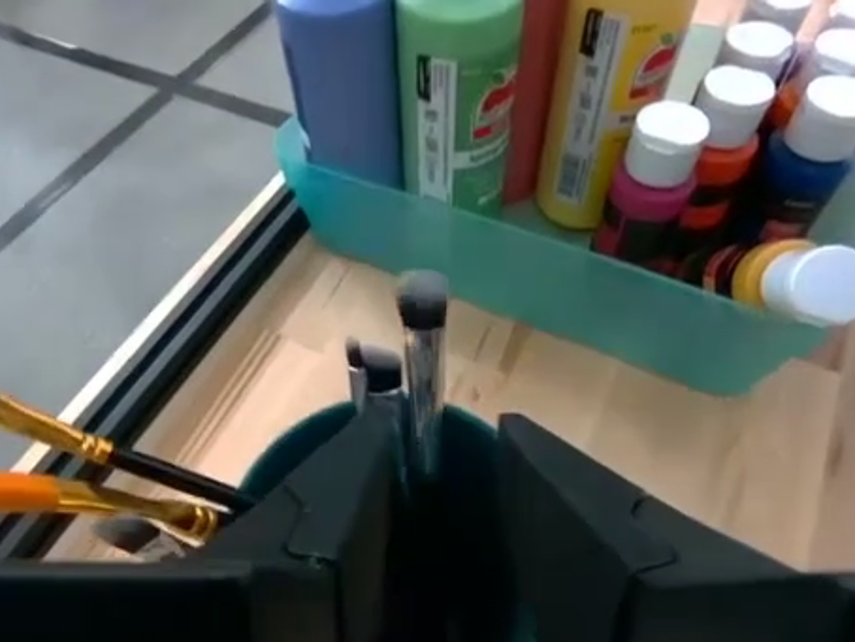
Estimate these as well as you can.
Operator: Which side of the frame should the translucent green tray at pixel <522, 266> be slid toward to align with the gripper?
Robot: Left.
Operator: Will the fingertips go beyond the translucent green tray at pixel <522, 266> if the gripper is pushed forward 28cm?
Robot: Yes.
